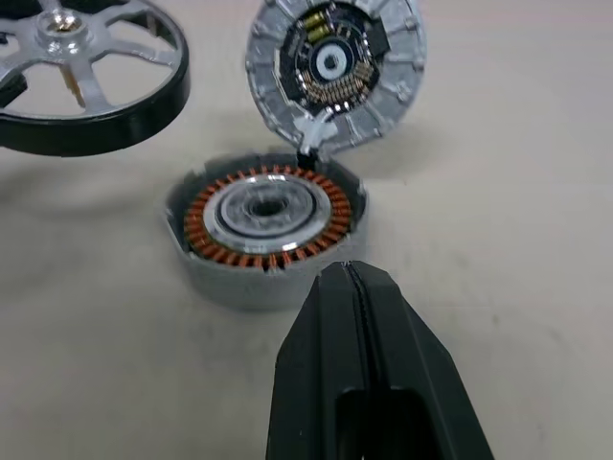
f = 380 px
[INFO] pixel 370,57 z-depth: 178 mm.
[INFO] range to pixel 170,103: 139 mm.
[INFO] camera range to pixel 194,229: 164 mm.
